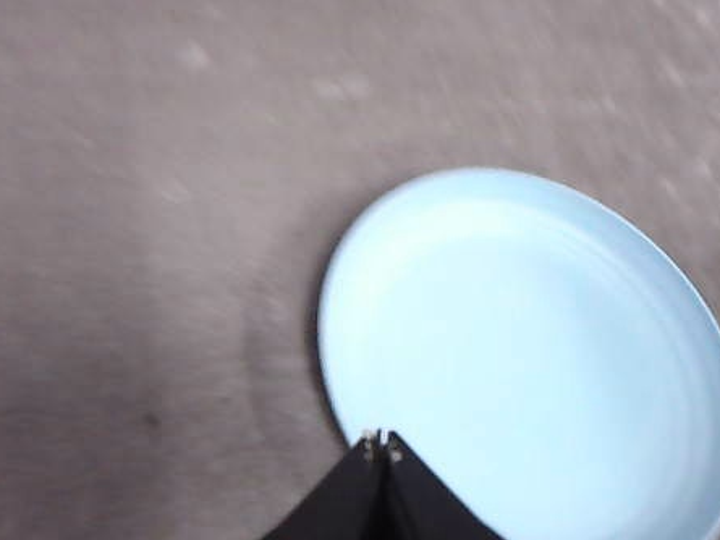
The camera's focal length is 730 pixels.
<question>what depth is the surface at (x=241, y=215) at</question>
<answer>It's 34.6 centimeters away.</answer>
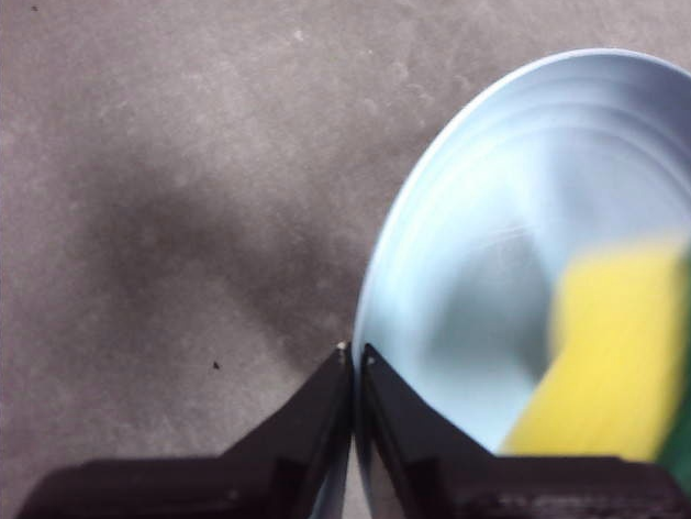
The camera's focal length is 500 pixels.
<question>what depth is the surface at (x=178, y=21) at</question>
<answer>It's 32.4 centimeters away.</answer>
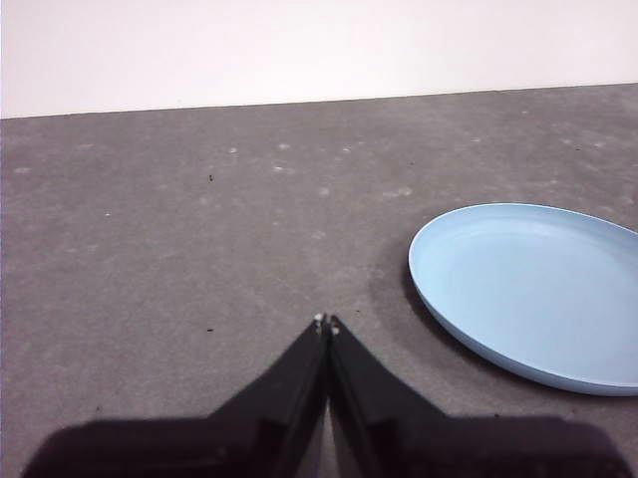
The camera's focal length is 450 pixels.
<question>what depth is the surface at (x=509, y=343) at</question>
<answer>It's 28.9 centimeters away.</answer>
